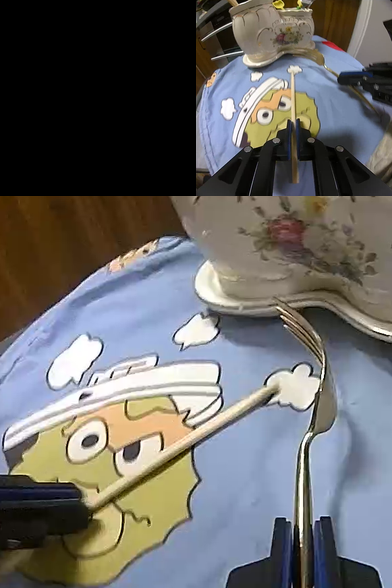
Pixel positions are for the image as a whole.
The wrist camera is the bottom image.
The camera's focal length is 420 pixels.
> The gold fork near [325, 410] and the spot at [366, 582]: which one is nearer to the camera?
That's the spot at [366, 582].
> which is nearer, the spot at [176, 248] or the spot at [284, 269]
The spot at [284, 269] is the nearer one.
> The gold fork near [325, 410] and the spot at [366, 582]: distance? Roughly is fine.
My estimate is 97 mm.
> Please report the distance between the lens and the spot at [75, 425]. Roughly is fine.
235 mm.
